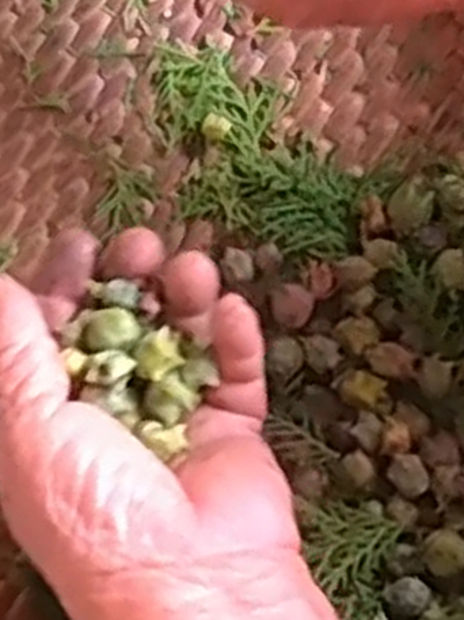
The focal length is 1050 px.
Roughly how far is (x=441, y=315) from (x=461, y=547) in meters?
0.08

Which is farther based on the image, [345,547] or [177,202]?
[177,202]

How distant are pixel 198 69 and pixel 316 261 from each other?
82 mm

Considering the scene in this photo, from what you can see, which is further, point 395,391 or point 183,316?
point 395,391

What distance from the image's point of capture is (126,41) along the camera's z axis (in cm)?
38.1

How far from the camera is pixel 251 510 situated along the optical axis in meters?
0.28

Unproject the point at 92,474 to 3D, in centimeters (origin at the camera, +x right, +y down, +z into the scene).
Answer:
(-3.6, 4.2, 28.0)

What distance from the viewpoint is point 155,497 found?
279mm

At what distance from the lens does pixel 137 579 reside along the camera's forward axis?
0.27m

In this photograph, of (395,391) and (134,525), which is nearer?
(134,525)

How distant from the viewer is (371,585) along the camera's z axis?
33.8 cm

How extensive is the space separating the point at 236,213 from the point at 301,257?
0.03 metres

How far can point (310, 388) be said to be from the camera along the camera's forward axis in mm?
374

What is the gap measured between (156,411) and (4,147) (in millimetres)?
122

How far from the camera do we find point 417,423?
1.183ft

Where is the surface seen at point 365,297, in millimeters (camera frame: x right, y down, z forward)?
(48, -5, 376)

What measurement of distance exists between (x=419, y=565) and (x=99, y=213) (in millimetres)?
162

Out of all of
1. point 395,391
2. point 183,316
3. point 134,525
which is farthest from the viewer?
point 395,391

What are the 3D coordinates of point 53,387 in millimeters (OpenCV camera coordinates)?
(-49, 21, 296)

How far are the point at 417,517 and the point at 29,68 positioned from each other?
20.7 cm

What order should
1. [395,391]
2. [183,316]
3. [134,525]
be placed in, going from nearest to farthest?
[134,525] → [183,316] → [395,391]

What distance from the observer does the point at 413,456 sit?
350mm

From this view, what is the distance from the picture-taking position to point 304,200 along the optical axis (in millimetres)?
381
